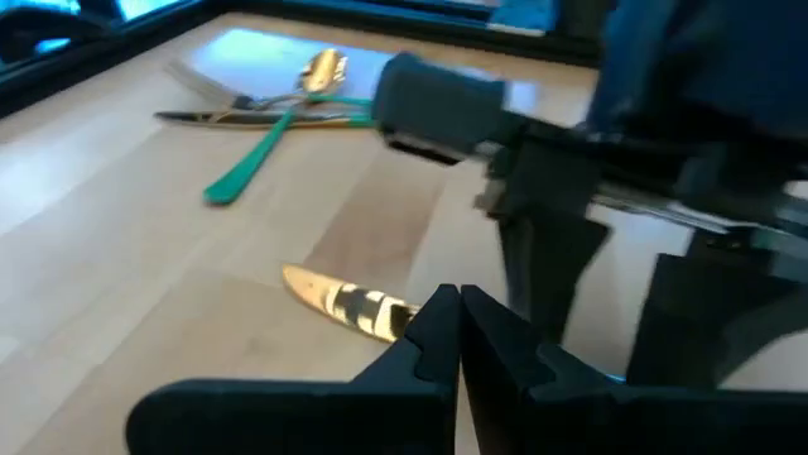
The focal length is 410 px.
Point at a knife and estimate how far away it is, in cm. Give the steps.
Location: (362, 309)
Opposite edges: (337, 322), (352, 283)
Size in pixels = √((352 − 337)² + (322 − 283)²) = 42 px
True size ≈ 1.7 cm
Distance = focal length × true size ÷ size in pixels = 410 × 1.7 ÷ 42 = 16.6 cm
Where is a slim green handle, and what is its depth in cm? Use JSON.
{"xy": [222, 191], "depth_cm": 22.1}
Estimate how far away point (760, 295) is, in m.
0.115
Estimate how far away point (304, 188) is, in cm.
23.0
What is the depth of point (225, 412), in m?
0.035
